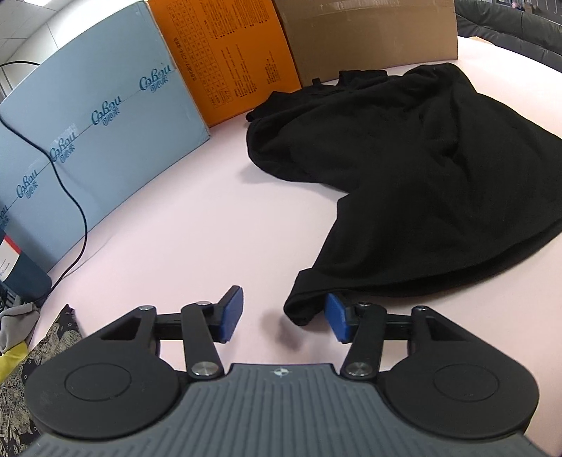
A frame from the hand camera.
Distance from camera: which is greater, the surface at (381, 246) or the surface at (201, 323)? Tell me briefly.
I'd go with the surface at (381, 246).
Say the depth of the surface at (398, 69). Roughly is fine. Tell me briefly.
Depth: 44cm.
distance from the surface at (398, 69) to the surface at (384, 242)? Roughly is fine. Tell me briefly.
Roughly 48cm.
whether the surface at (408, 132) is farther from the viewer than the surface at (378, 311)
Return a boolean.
true
